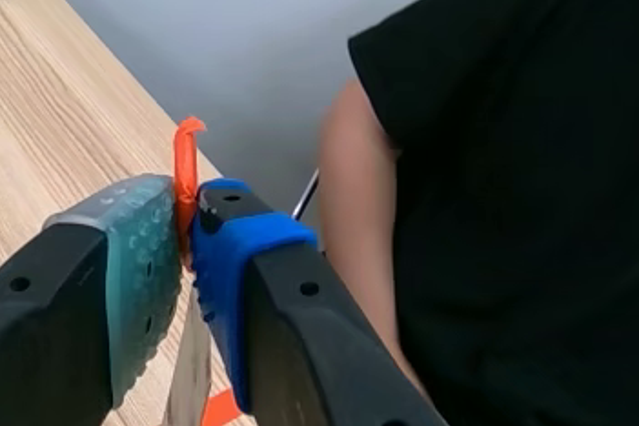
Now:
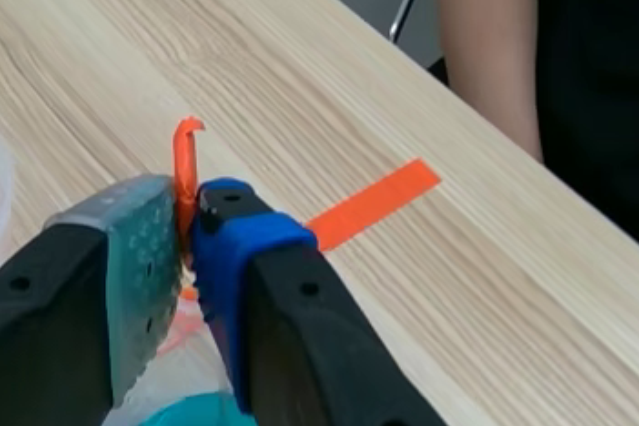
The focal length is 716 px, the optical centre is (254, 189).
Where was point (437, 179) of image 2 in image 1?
hidden
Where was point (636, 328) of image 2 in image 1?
out of view
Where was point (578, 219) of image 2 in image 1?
hidden
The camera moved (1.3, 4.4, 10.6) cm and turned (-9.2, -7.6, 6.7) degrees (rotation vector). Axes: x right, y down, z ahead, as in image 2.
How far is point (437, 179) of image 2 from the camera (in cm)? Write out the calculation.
Same point in image 1: hidden, so can't triangulate
Depth by eye ≈ 40.2 cm
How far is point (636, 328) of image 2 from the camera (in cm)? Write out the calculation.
Same point in image 1: out of view, so can't triangulate
Depth by eye ≈ 35.7 cm
